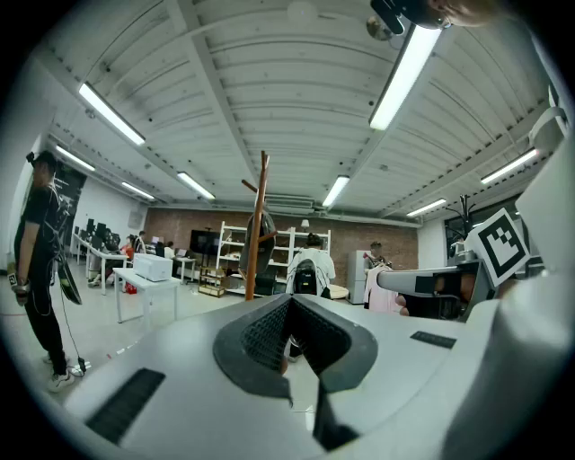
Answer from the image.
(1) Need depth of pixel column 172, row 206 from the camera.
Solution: Depth: 3979 mm.
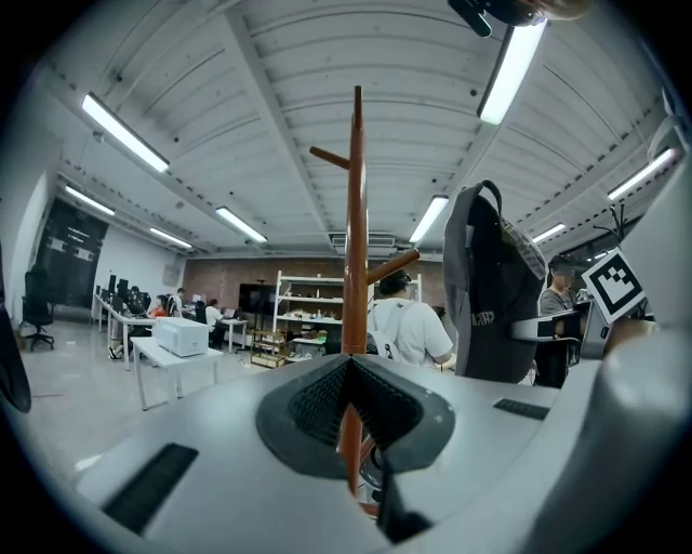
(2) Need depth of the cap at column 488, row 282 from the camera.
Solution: Depth: 163 mm.
